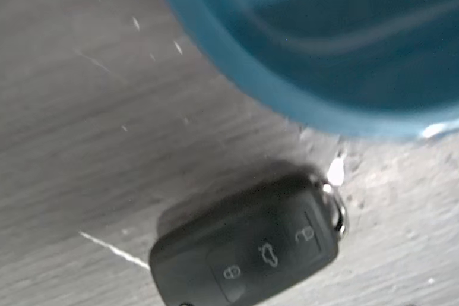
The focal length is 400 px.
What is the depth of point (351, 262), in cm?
15.0
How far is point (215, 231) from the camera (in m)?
0.131
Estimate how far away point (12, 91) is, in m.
0.139
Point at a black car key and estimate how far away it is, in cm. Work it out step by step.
Pixel: (268, 236)
Edge pixels: (159, 292), (341, 201)
Size in pixels = √((341 - 159)² + (292 - 201)²) = 203 px
Physical size ≈ 6.9 cm
Depth = focal length · physical size / size in pixels = 400 · 6.9 / 203 = 13.6 cm
